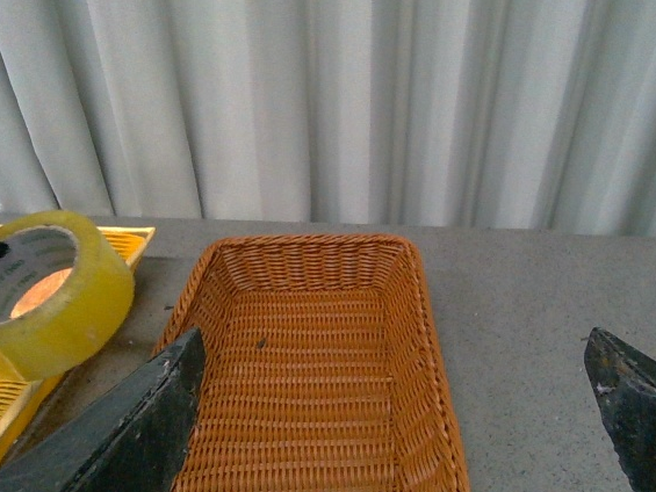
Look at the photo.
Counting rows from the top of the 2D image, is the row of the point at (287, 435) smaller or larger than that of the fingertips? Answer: The row number is larger for the point at (287, 435).
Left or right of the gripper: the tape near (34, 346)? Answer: The tape near (34, 346)? left.
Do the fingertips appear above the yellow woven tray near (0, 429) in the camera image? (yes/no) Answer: Yes.
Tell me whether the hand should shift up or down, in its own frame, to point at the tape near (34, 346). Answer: In the end effector's frame, the vertical direction toward the tape near (34, 346) is down.
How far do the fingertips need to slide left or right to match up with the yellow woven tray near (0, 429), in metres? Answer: My estimate is 0.264 metres left.
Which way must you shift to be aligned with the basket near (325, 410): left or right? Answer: My answer: left.
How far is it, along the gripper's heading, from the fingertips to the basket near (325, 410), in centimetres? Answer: 19.6 centimetres in the pointing direction.
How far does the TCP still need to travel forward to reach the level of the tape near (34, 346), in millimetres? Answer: About 156 millimetres along the axis.
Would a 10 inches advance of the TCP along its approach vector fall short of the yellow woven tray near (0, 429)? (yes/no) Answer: no
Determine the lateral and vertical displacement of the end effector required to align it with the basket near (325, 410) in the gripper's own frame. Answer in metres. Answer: Move the gripper 0.028 metres left and 0.263 metres down.
